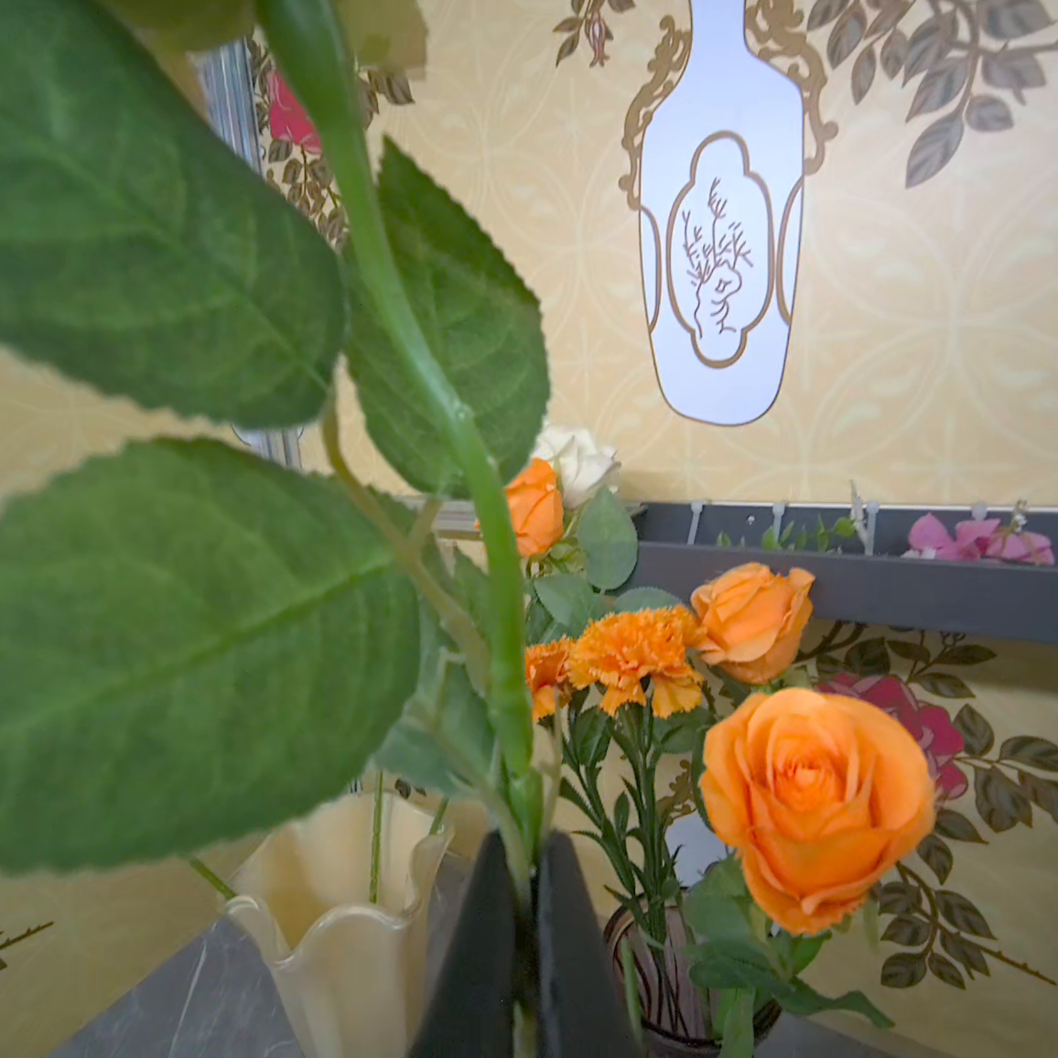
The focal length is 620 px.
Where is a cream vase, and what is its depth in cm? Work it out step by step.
Pixel: (346, 953)
Edges: (226, 908), (427, 937)
Size in the image = √((427 − 226)² + (937 − 908)²) = 203 px
Physical size ≈ 12.8 cm
Depth = focal length × physical size ÷ size in the image = 620 × 12.8 ÷ 203 = 39.1 cm
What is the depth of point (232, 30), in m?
0.066
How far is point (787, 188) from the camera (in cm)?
45.7
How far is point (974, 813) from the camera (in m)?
0.463
